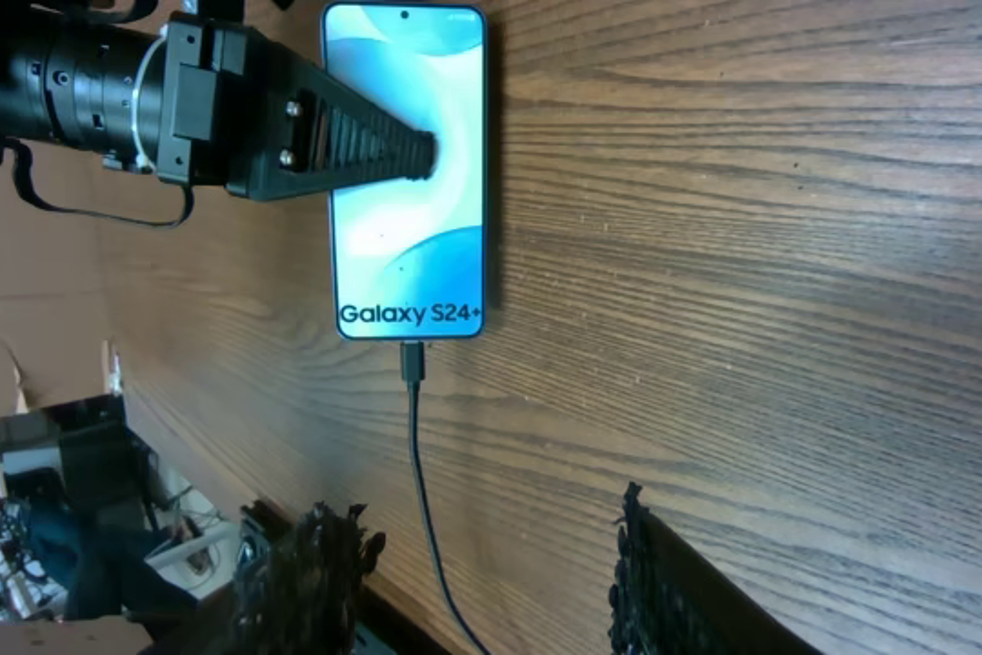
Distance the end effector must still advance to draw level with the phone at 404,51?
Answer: 22.1 centimetres
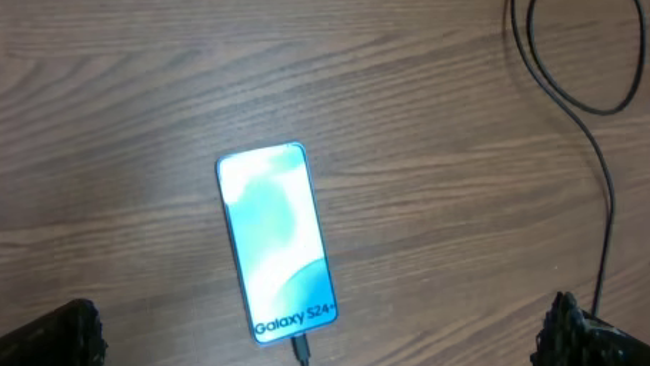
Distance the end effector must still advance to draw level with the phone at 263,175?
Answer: 27.4 centimetres
